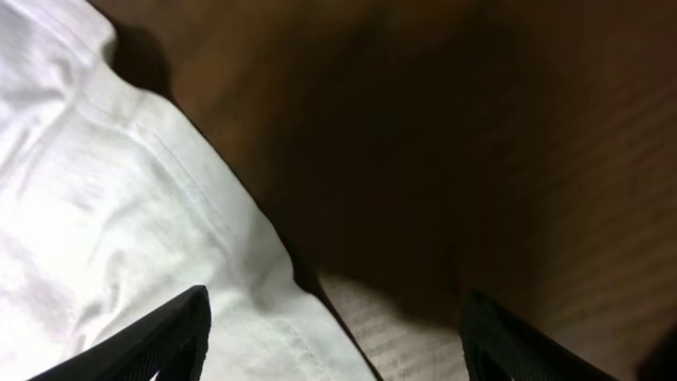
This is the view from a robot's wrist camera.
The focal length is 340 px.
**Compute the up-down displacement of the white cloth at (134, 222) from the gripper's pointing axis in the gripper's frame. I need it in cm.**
0.4 cm up

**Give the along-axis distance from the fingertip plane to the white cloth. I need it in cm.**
4.2 cm

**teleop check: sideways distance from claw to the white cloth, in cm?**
7.8 cm to the left

